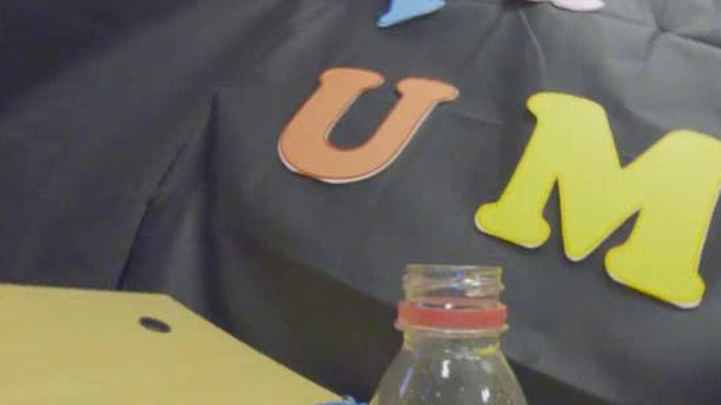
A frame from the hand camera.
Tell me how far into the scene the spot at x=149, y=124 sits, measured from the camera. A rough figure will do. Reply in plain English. Seen from the camera, the spot at x=149, y=124 lies at a depth of 1.08 m.
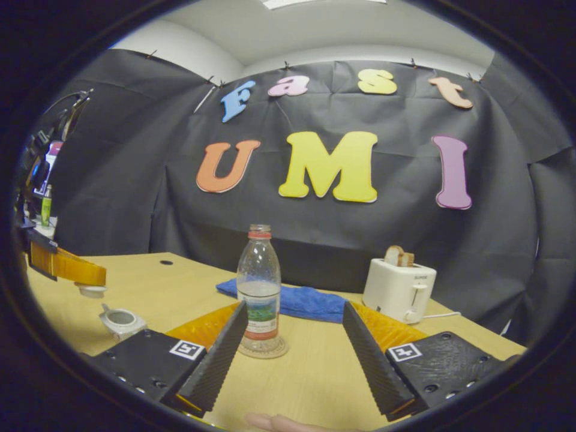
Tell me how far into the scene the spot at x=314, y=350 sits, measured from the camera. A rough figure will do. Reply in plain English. Seen from the camera, the spot at x=314, y=350 lies at a depth of 0.26 m.
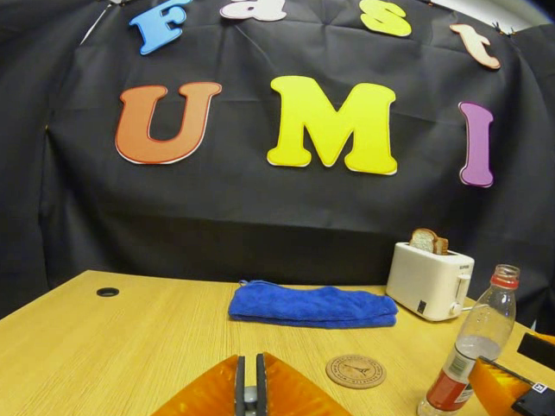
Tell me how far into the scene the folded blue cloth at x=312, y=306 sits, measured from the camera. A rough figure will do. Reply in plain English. Seen from the camera, the folded blue cloth at x=312, y=306 lies at a depth of 0.50 m.
